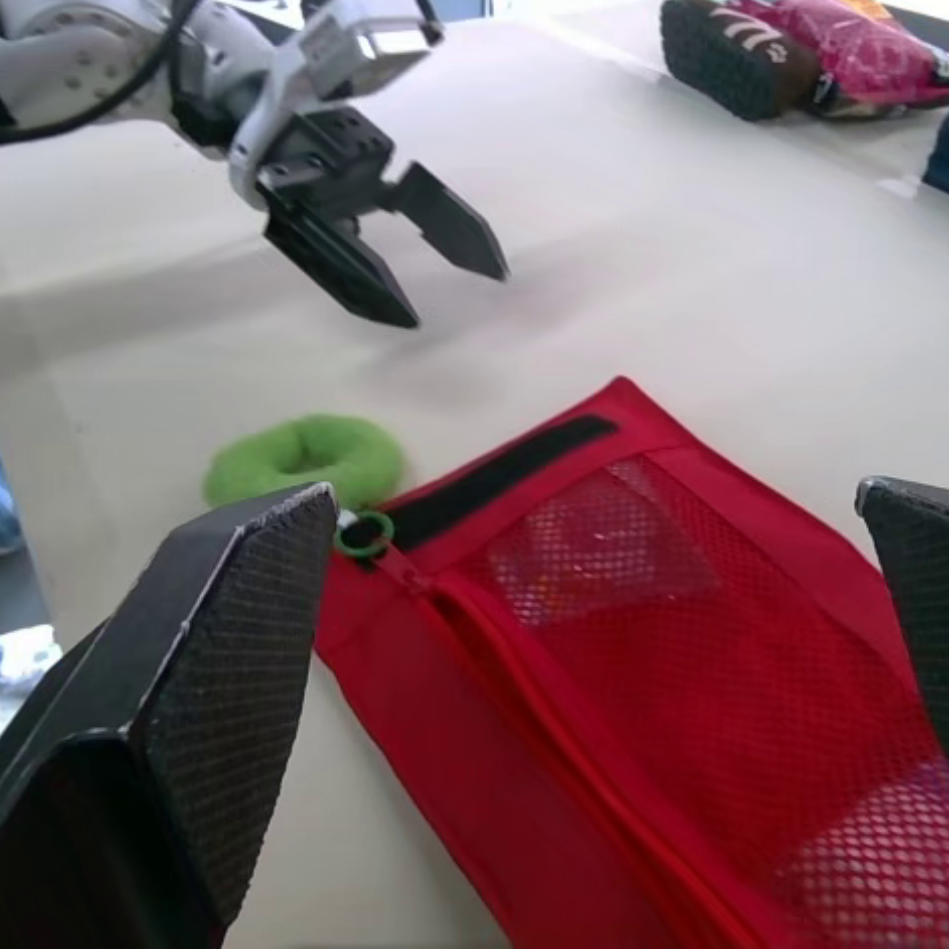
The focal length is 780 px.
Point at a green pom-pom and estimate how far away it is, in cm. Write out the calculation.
Pixel: (349, 454)
Edge pixels: (214, 460), (402, 463)
Size in the image = √((402 − 214)² + (463 − 460)²) = 188 px
Actual size ≈ 7.4 cm
Distance = focal length × actual size ÷ size in the image = 780 × 7.4 ÷ 188 = 30.7 cm
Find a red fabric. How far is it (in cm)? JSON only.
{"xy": [631, 682], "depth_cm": 24.5}
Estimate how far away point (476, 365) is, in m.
0.372
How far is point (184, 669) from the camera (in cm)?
6.2
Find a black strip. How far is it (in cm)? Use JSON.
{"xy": [426, 516], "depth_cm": 30.2}
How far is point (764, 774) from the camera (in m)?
0.225
